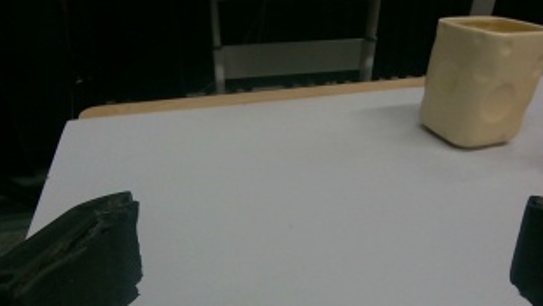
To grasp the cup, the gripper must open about 98 mm.
